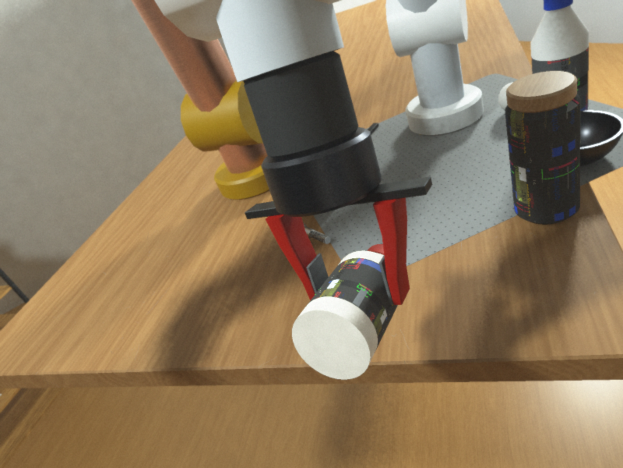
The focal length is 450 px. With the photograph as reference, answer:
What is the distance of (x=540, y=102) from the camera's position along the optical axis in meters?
0.386

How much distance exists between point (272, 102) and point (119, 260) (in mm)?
535

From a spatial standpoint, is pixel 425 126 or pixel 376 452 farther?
pixel 376 452

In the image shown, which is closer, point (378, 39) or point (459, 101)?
point (459, 101)

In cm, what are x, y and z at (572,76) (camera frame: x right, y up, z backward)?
(22.6, 13.6, -39.3)

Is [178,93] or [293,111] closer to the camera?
[293,111]

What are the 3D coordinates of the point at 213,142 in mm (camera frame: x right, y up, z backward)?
(-151, 141, -701)

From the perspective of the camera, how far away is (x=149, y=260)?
670 millimetres

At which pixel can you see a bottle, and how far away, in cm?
[346, 317], 27.2 cm

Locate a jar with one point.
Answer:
(544, 146)

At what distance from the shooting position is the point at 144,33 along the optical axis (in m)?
2.548

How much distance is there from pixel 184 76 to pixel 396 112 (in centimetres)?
37.5

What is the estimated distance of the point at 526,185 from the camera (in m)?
0.440

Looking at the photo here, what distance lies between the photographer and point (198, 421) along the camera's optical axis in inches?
63.28

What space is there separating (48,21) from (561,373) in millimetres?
2773

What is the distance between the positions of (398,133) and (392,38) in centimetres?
15.6

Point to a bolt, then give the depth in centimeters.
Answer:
(317,235), 55.9 centimeters

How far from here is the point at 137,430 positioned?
5.456ft

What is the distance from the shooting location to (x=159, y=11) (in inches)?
22.75

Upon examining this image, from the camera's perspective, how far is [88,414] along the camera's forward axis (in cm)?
181.3
